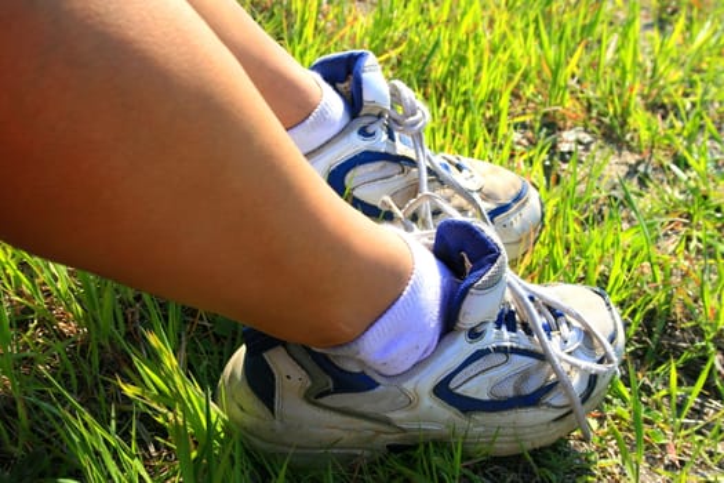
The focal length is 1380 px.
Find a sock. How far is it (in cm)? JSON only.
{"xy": [404, 320], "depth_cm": 87.7}
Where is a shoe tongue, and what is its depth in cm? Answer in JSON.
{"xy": [472, 271], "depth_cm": 90.1}
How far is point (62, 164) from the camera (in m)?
0.704
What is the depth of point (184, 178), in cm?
73.3
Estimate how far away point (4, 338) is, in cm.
95.4
